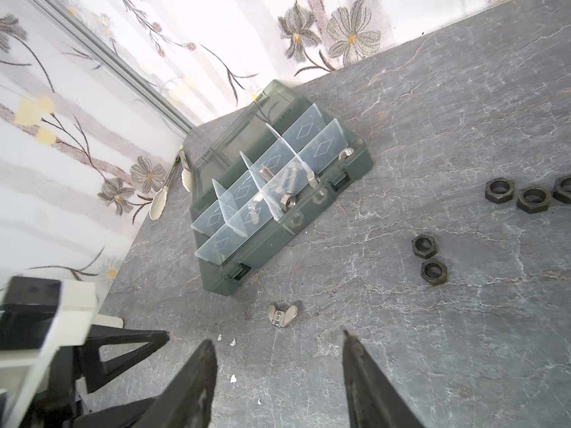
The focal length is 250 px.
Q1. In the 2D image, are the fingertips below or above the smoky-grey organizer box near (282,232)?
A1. below

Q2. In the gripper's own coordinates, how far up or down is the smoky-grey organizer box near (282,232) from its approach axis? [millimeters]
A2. 95 millimeters down

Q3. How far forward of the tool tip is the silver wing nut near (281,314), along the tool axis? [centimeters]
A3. 16.5 centimeters

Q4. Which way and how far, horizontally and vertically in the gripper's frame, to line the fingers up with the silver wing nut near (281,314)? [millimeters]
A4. 8 millimeters to the right and 162 millimeters down

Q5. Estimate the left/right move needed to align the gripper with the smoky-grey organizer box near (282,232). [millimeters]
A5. 11 millimeters to the right

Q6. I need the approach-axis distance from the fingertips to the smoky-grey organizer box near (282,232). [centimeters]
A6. 23.9 centimeters

